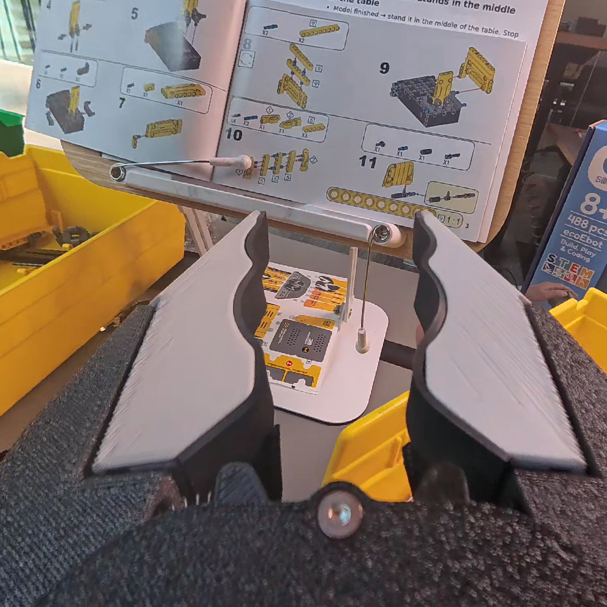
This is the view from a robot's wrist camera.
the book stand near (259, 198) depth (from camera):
28 cm
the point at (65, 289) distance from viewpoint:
33 cm
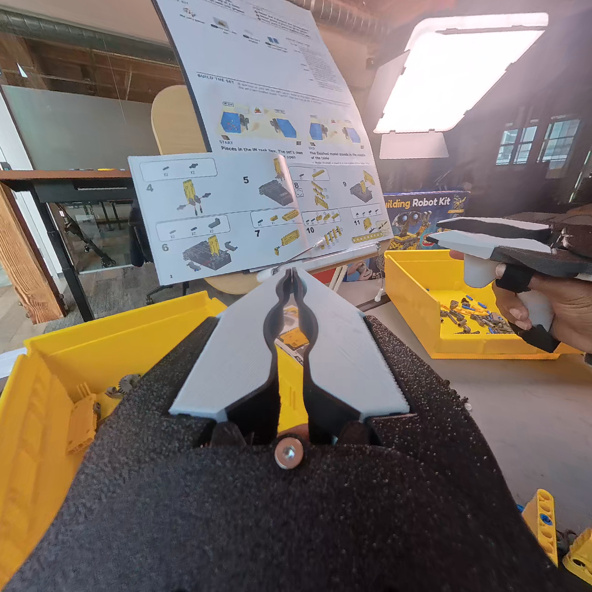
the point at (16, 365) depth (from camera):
24 cm
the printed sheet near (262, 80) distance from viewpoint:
33 cm
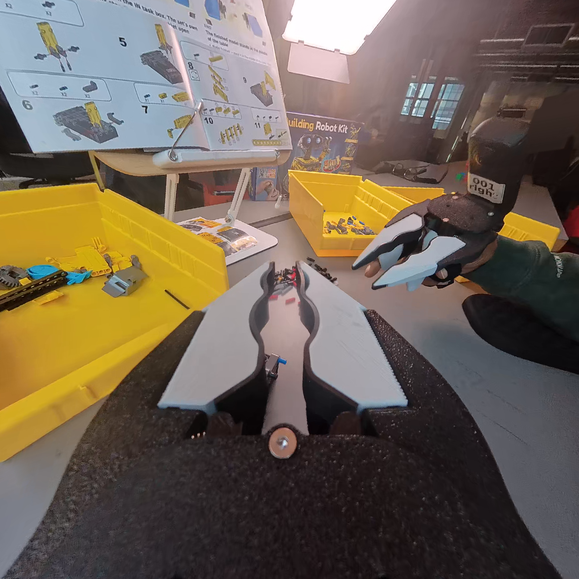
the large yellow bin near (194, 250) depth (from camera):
27 cm
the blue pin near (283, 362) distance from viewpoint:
23 cm
